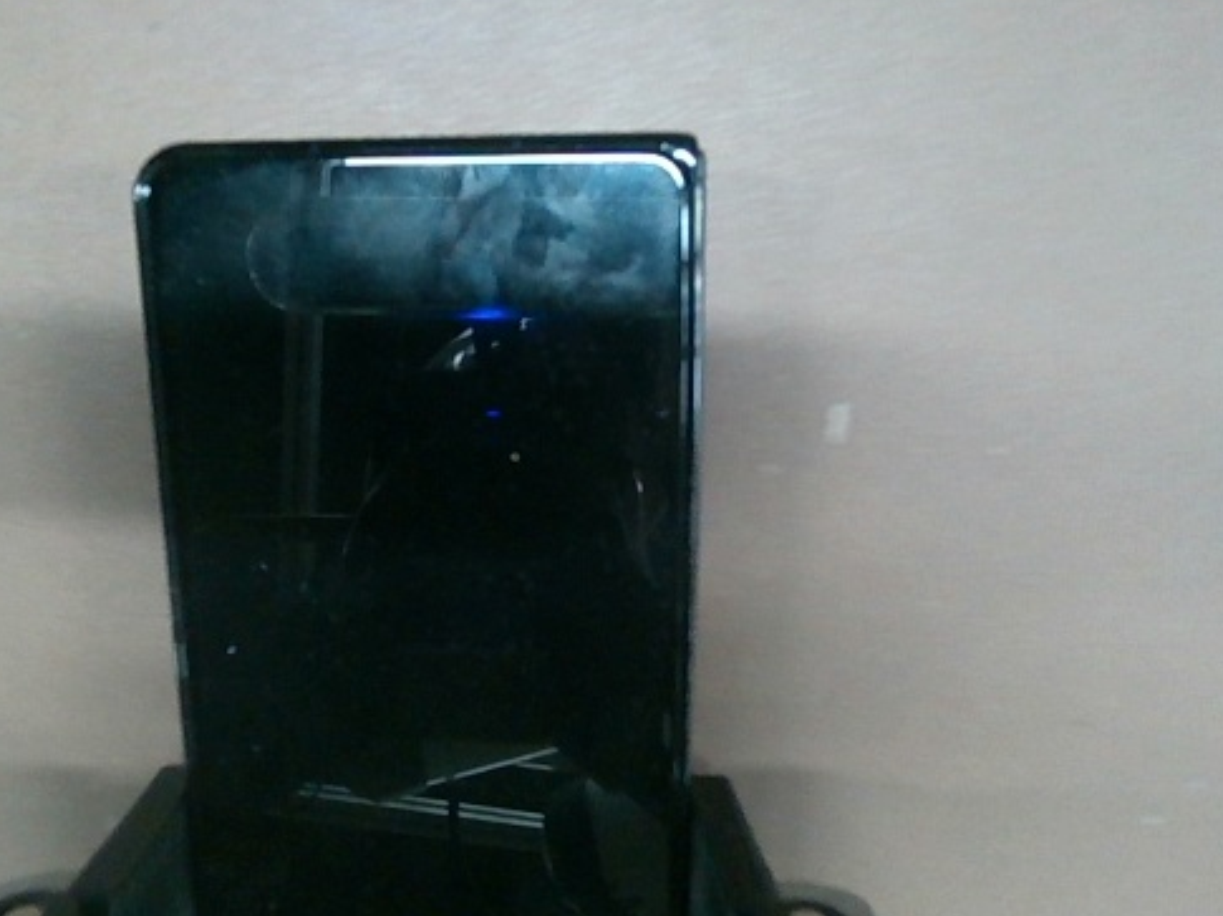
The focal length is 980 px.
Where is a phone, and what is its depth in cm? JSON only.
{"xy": [424, 344], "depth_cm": 12.0}
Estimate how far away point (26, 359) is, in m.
0.143
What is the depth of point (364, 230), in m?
0.118
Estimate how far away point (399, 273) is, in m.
0.118
